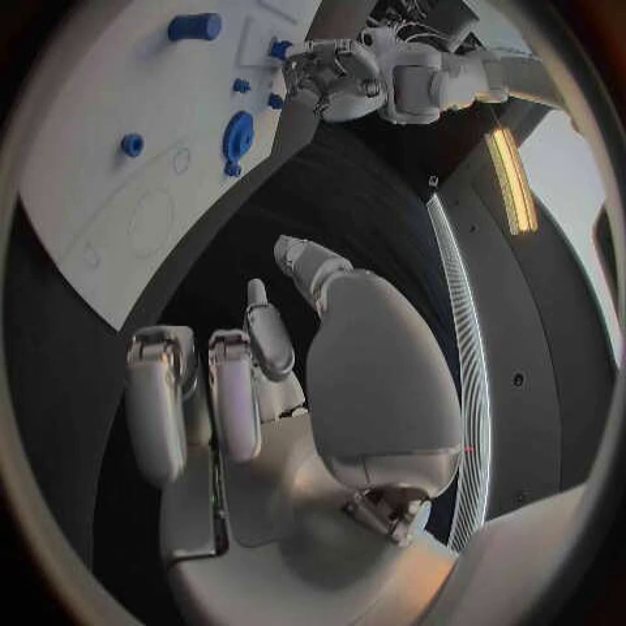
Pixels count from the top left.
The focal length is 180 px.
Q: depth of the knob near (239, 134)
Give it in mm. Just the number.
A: 175
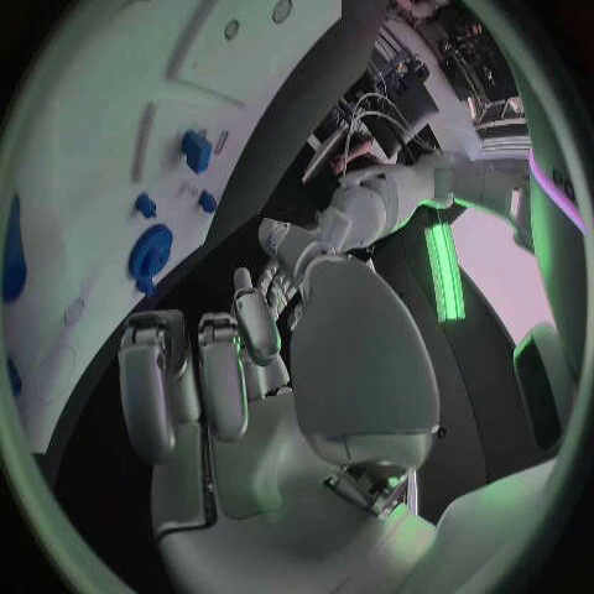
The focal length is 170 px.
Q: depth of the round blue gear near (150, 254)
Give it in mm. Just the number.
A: 135
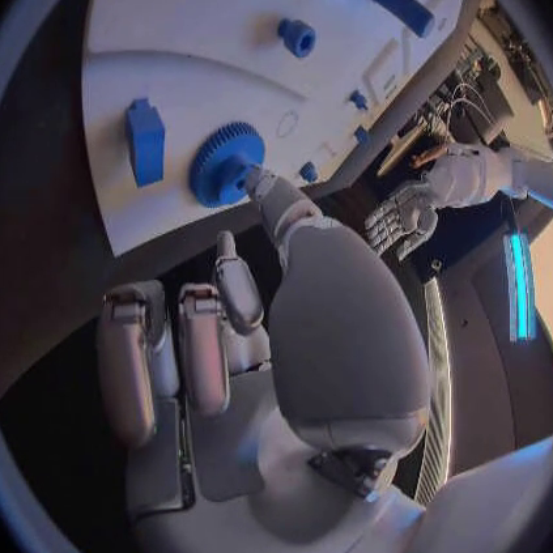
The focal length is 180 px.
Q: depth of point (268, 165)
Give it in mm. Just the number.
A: 176
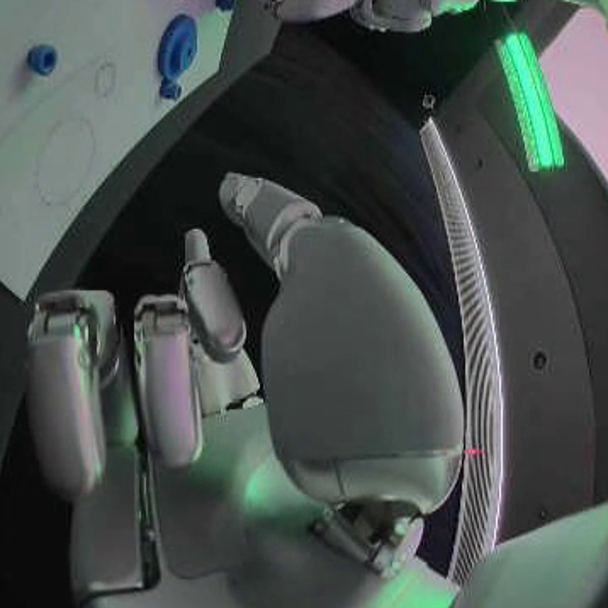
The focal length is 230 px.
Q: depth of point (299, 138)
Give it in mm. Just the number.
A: 1023
